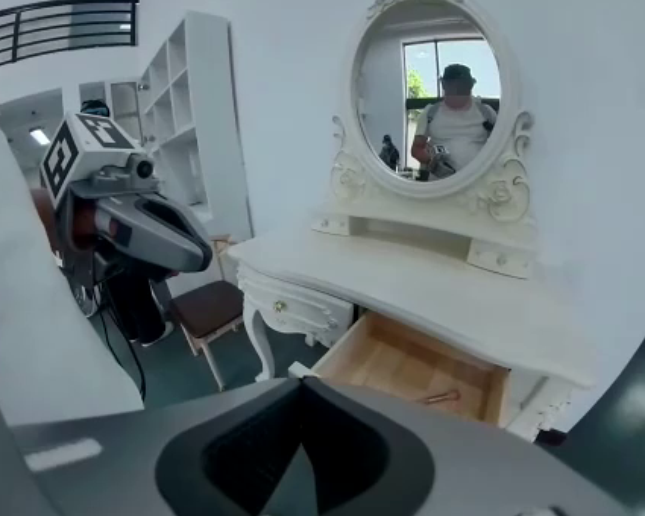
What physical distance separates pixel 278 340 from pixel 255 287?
83.5 cm

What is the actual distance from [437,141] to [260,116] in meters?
0.873

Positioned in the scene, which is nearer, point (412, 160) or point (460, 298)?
point (460, 298)

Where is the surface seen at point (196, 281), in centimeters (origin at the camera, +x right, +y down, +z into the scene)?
(-71.4, 12.8, 118.6)

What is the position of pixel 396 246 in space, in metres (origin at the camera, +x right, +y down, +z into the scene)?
(0.236, -0.037, 0.715)

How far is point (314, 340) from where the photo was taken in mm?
1324

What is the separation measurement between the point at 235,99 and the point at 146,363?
66.94 inches

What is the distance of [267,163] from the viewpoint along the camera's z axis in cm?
115.0

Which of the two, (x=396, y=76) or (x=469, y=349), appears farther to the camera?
(x=396, y=76)

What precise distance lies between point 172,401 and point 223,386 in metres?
0.304

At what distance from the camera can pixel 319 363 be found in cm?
38.7

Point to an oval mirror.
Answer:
[427,100]

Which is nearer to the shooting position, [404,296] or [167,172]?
[404,296]

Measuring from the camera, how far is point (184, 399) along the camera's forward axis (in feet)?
3.123

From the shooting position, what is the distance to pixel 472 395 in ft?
1.225

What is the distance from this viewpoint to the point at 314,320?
56.9 centimetres

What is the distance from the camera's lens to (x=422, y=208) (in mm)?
710

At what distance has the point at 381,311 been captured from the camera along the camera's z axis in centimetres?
46.2
